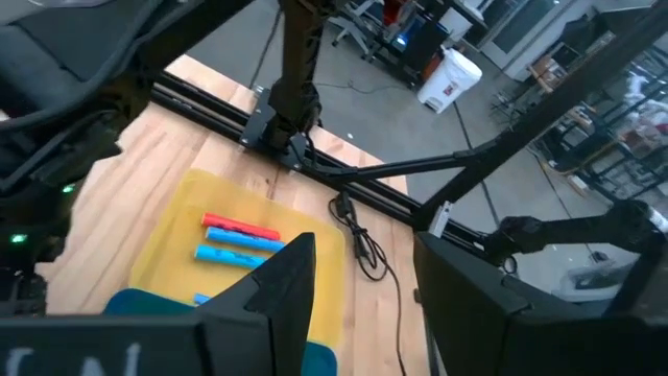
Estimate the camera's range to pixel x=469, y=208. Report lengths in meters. 2.890 m
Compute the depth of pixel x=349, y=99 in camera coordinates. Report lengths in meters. 2.990 m
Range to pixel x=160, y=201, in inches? 19.0 in
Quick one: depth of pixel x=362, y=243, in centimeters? 62.7 cm
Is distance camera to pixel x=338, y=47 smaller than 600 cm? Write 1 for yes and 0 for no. 1
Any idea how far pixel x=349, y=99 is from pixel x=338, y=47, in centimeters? 93.1 cm
